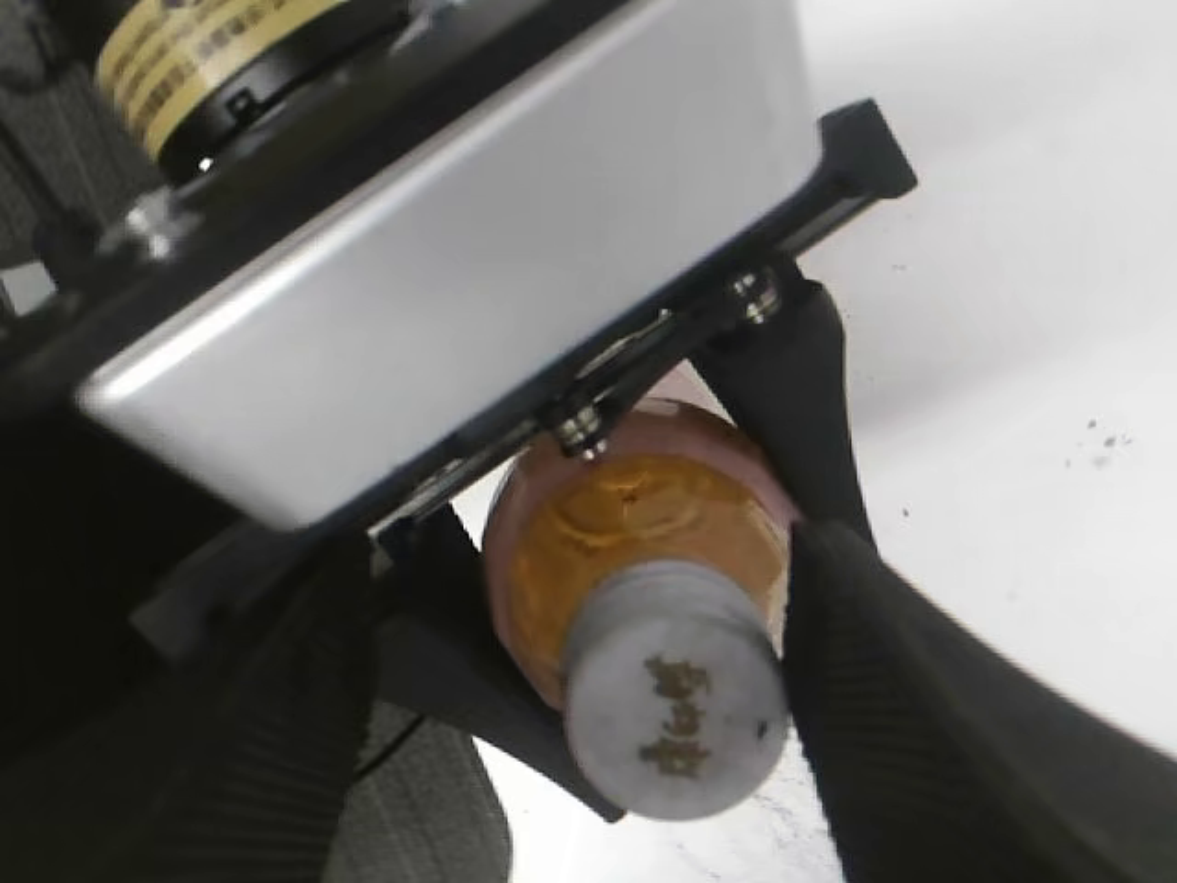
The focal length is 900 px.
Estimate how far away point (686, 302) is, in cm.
15.6
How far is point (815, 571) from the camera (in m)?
0.11
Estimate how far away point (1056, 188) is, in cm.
31.4
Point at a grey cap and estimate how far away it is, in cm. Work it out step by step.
Position in the image: (675, 709)
Opposite edges: (676, 561), (676, 819)
Span in pixels = 819 − 561 = 258 px
Physical span ≈ 3.2 cm
Depth = focal length × physical span / span in pixels = 900 × 3.2 / 258 = 11.2 cm
